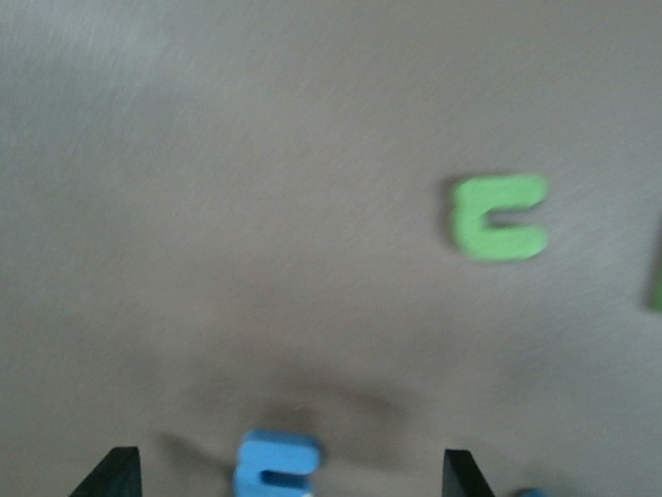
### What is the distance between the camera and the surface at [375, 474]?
About 16.3 centimeters.

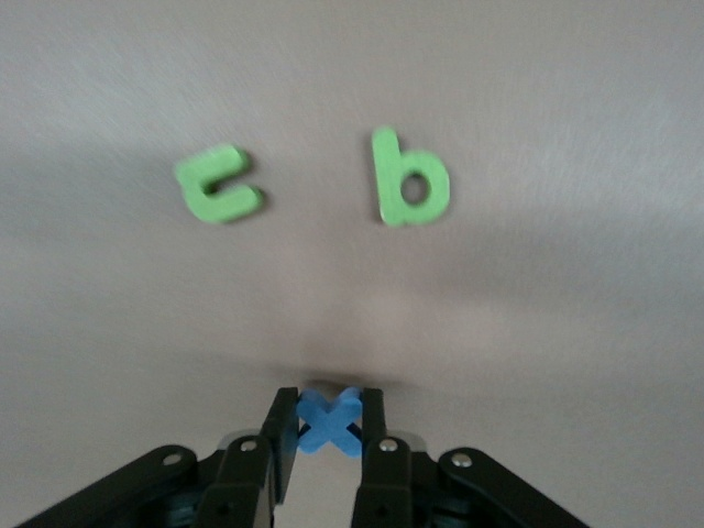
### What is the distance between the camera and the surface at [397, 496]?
About 9.0 centimeters.

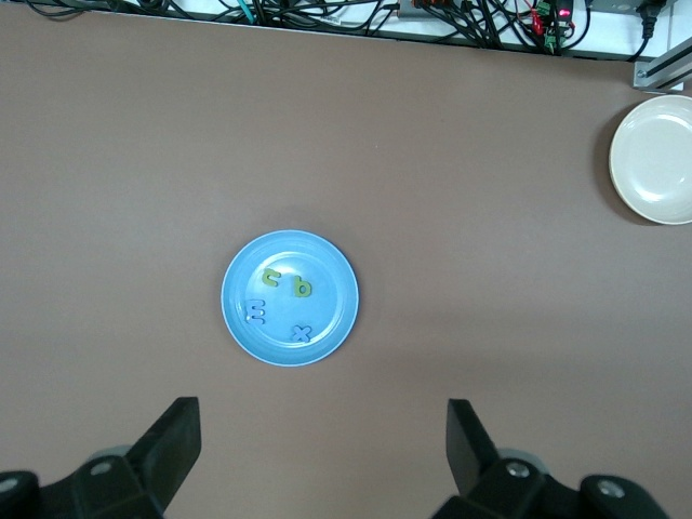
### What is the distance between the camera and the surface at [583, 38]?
About 66.1 centimeters.

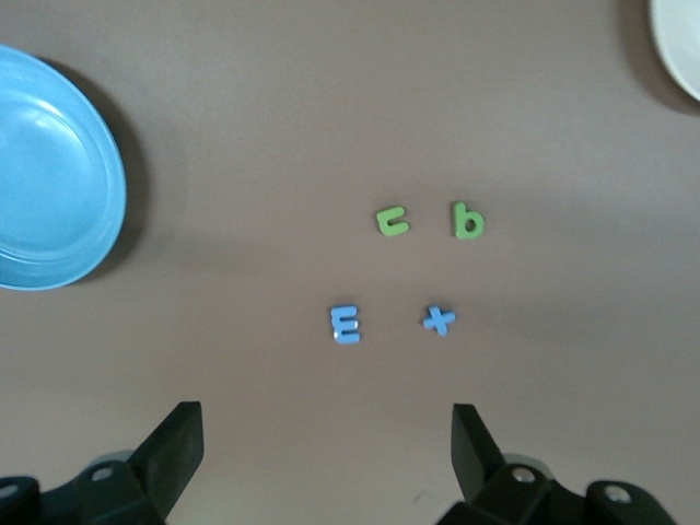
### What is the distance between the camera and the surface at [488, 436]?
About 12.5 centimeters.

